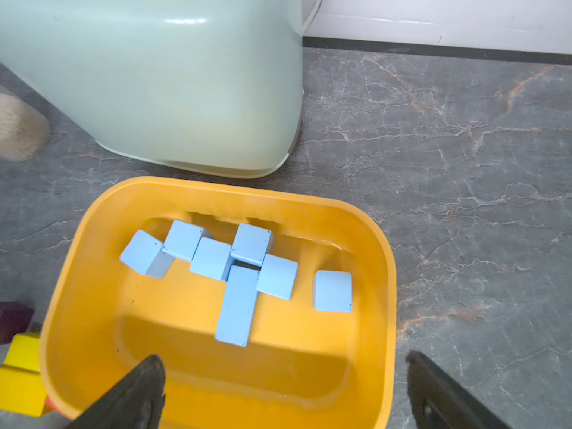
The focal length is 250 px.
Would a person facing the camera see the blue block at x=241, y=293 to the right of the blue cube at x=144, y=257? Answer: no
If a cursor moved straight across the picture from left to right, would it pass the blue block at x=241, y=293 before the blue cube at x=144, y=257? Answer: no
